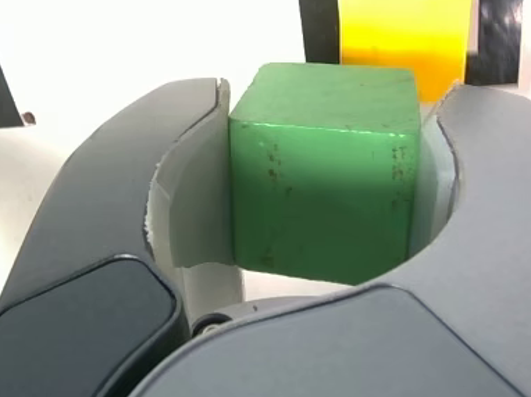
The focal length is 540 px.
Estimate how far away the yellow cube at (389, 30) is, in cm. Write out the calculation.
True span ~ 3.9 cm
Edges: (341, 30), (467, 30)
Span in pixels = 467 - 341 = 126 px
Distance from the camera = focal length * true span / span in pixels = 540 * 3.9 / 126 = 16.7 cm
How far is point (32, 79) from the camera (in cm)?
30.4
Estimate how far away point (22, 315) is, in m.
0.07
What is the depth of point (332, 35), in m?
0.26
